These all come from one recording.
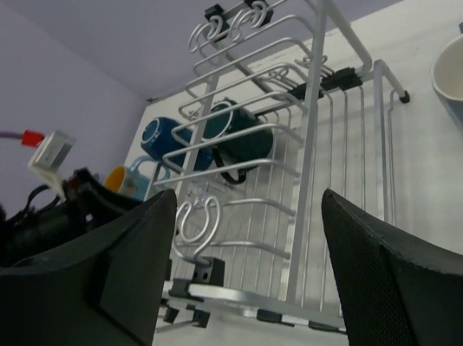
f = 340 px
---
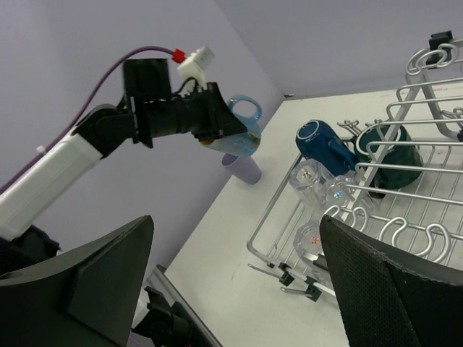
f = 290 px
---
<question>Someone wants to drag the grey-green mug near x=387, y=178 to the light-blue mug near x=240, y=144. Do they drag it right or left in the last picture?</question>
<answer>Left</answer>
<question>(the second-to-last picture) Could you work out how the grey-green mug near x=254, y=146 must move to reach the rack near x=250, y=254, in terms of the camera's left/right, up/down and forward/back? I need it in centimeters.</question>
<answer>0.6 centimetres to the left, then 16.3 centimetres down, then 1.1 centimetres forward</answer>
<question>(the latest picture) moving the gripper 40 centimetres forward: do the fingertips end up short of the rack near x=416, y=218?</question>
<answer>No</answer>
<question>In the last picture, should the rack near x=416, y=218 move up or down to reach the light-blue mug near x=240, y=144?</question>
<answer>Up</answer>
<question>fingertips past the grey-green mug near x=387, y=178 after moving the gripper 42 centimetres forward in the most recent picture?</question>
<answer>Yes</answer>
